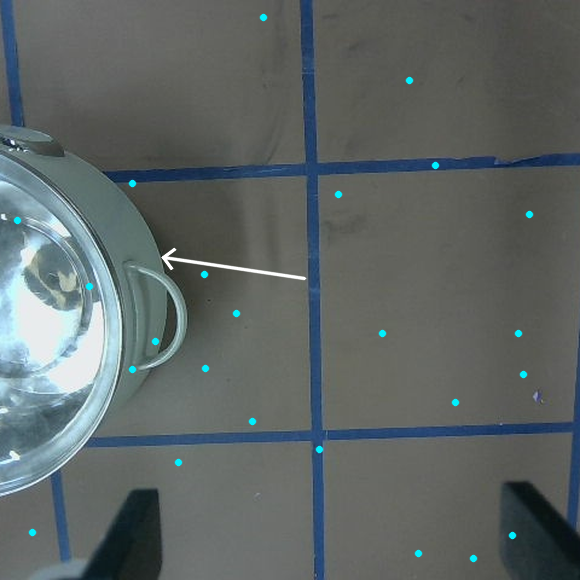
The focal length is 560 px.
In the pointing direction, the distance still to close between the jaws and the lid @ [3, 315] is 24.6 centimetres.
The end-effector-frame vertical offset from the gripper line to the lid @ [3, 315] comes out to 1.7 centimetres up.
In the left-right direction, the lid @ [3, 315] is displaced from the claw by 21.6 centimetres left.
